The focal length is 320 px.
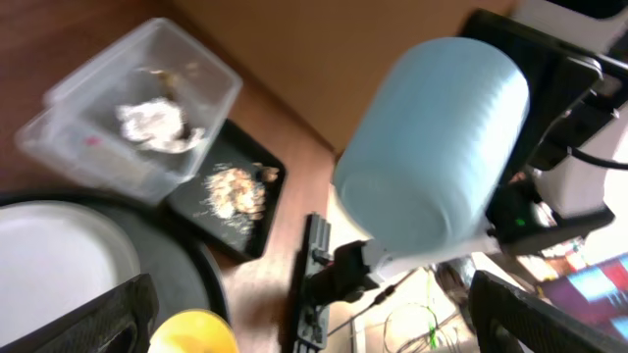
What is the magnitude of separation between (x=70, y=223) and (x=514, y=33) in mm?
491

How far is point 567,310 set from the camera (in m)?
1.281

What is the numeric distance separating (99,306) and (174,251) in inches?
17.71

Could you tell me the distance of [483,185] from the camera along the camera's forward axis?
0.125 metres

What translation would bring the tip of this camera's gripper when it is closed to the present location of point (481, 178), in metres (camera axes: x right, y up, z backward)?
(0.066, 0.033, -0.029)

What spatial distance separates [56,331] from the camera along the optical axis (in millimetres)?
62

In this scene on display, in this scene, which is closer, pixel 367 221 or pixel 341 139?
pixel 367 221

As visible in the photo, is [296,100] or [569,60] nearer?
[569,60]

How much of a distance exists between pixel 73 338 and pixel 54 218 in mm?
419

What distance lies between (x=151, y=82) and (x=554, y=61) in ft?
2.136

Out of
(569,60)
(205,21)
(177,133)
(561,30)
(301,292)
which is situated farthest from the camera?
(205,21)

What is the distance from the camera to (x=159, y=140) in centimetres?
51.1

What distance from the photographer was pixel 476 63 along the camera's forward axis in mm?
144

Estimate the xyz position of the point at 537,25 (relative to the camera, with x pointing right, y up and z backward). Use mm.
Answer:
(158, 107, -224)

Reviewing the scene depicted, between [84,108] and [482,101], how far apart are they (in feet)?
1.848

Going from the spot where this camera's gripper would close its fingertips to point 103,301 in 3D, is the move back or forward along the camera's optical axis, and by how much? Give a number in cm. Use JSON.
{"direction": "back", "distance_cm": 2.1}

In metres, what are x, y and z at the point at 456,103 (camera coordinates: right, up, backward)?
(0.059, 0.030, -0.131)

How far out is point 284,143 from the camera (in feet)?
2.857

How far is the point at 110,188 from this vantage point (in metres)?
0.448

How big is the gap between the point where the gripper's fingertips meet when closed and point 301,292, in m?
0.540

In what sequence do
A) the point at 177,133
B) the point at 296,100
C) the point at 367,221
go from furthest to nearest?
the point at 296,100, the point at 177,133, the point at 367,221

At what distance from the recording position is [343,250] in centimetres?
56.2

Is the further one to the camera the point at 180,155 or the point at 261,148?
the point at 261,148

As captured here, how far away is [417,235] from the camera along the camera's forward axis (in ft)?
0.426

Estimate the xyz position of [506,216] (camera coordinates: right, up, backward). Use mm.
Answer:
(264, -54, -434)

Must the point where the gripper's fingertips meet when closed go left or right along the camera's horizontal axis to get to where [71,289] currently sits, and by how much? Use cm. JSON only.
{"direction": "left", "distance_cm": 28.2}

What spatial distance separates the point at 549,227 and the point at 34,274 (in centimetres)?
61.4
